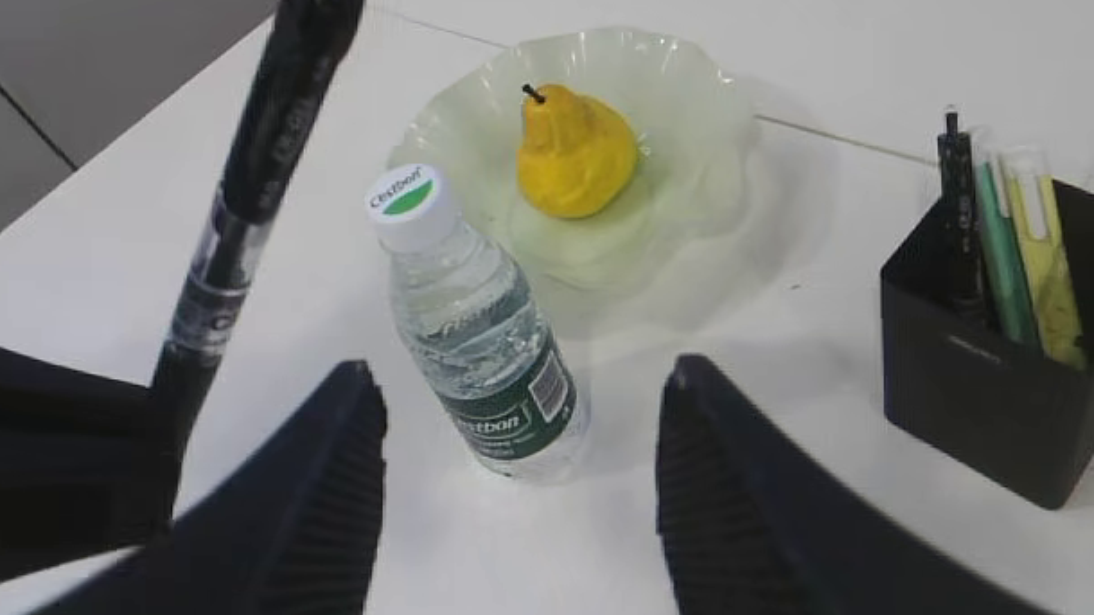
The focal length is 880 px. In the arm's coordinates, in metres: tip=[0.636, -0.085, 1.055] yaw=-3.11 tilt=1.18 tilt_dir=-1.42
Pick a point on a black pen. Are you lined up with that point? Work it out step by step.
Black pen: at (956, 168)
Spot straight below the gripper: below the picture
Gap right in the picture ≈ 0.127 m
Gap up in the picture ≈ 0.168 m
Picture right, in the arm's axes = (cos(yaw), sin(yaw)) = (cos(-3.11), sin(-3.11)) = (-1.000, -0.032)
Picture up, in the arm's axes = (-sin(yaw), cos(yaw)) = (0.032, -1.000)
Move = gap right * picture right + gap up * picture up = 0.127 * (-1.000, -0.032) + 0.168 * (0.032, -1.000) = (-0.122, -0.172) m
Target = tip + move = (0.636, -0.085) + (-0.122, -0.172) = (0.514, -0.257) m
Distance to move = sqrt((-0.122)^2 + (-0.172)^2) = 0.211 m
Lined up (within 0.02 m)? 0.211 >= 0.02, so no
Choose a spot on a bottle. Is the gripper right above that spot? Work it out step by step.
Bottle: at (469, 320)
Spot straight below the gripper: below the picture
Gap right in the picture ≈ -0.064 m
Gap up in the picture ≈ 0.135 m
Picture right, in the arm's axes = (cos(yaw), sin(yaw)) = (cos(-3.11), sin(-3.11)) = (-1.000, -0.032)
Picture up, in the arm's axes = (-sin(yaw), cos(yaw)) = (0.032, -1.000)
Move = gap right * picture right + gap up * picture up = -0.064 * (-1.000, -0.032) + 0.135 * (0.032, -1.000) = (0.068, -0.133) m
Target = tip + move = (0.636, -0.085) + (0.068, -0.133) = (0.704, -0.218) m
Distance to move = sqrt(0.068^2 + (-0.133)^2) = 0.149 m
Lined up (within 0.02 m)? 0.149 >= 0.02, so no
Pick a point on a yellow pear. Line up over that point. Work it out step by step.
Yellow pear: at (577, 159)
Spot straight below the gripper: below the picture
Gap right in the picture ≈ -0.028 m
Gap up in the picture ≈ 0.289 m
Picture right, in the arm's axes = (cos(yaw), sin(yaw)) = (cos(-3.11), sin(-3.11)) = (-1.000, -0.032)
Picture up, in the arm's axes = (-sin(yaw), cos(yaw)) = (0.032, -1.000)
Move = gap right * picture right + gap up * picture up = -0.028 * (-1.000, -0.032) + 0.289 * (0.032, -1.000) = (0.037, -0.288) m
Target = tip + move = (0.636, -0.085) + (0.037, -0.288) = (0.673, -0.373) m
Distance to move = sqrt(0.037^2 + (-0.288)^2) = 0.290 m
Already lined up (within 0.02 m)? 0.290 >= 0.02, so no
